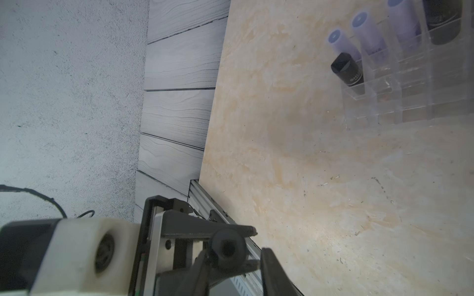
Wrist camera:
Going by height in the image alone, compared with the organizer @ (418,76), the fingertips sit lower.
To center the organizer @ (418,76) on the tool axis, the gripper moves 21 cm right and 8 cm up.
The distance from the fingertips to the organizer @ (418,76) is 28 cm.
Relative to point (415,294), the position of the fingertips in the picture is higher.
